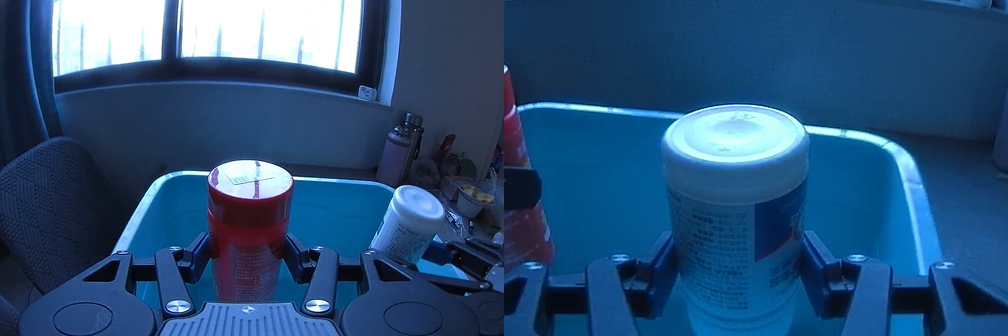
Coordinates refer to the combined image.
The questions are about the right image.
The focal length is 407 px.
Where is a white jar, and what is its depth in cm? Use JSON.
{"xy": [737, 214], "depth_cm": 10.3}
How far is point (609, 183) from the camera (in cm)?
31.7
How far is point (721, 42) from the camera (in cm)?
70.2
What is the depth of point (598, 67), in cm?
77.5
